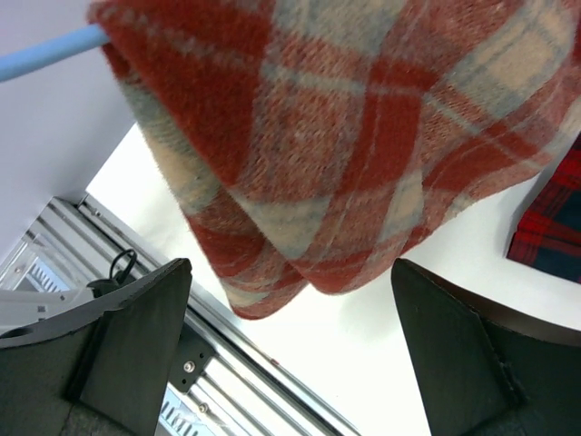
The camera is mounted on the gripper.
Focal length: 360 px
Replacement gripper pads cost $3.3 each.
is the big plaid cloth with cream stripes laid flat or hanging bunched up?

hanging, loosely bunched

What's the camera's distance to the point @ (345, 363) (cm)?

About 43.0 cm.

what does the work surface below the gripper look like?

It's a plain white surface with metal rails running along one edge.

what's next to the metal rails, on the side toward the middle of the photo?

The plain white surface is right next to the rails.

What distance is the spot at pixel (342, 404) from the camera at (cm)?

About 42.0 cm.

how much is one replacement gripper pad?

$3.3

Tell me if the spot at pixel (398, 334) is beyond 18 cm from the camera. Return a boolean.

True

